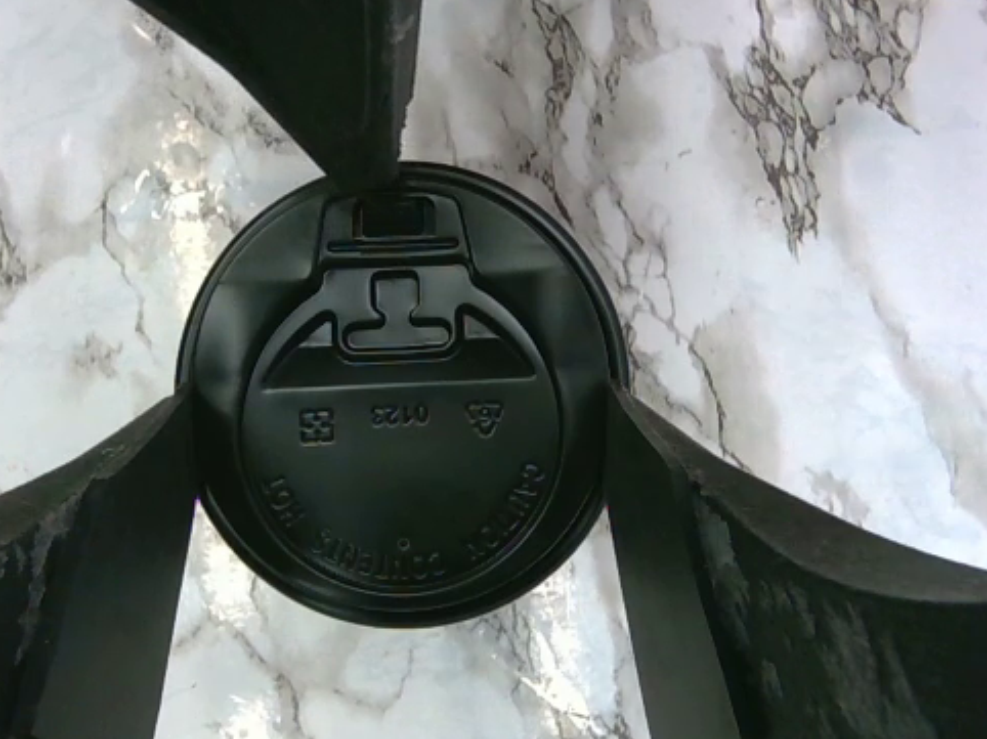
For this image, determine the depth of the black lid at pixel [400, 504]. Give it in inches. Leave out the unit.
5.7
